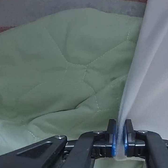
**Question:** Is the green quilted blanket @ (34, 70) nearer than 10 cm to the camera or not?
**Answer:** no

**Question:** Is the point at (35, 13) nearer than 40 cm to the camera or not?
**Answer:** yes

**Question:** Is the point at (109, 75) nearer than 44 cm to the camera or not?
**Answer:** yes

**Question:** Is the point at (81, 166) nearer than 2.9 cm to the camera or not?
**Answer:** no

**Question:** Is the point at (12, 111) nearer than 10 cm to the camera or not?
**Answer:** no

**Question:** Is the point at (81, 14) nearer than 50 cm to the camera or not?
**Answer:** yes

